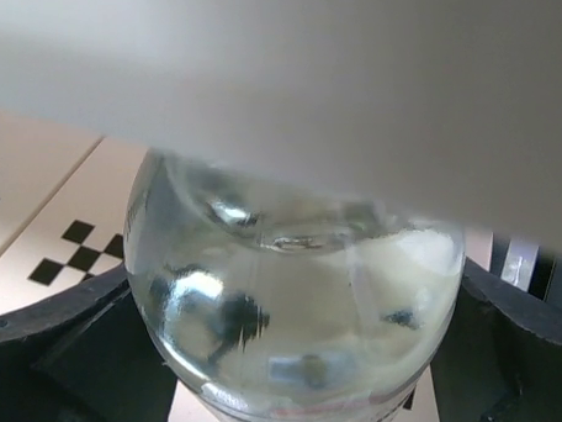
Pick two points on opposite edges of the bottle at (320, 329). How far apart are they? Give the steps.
Real size ≈ 5.9 cm
Endpoints: (131, 285), (431, 356)
Size in pixels = √((431 − 131)² + (356 − 285)²) = 308 px
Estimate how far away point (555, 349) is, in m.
0.06
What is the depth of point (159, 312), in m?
0.09
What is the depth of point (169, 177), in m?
0.09
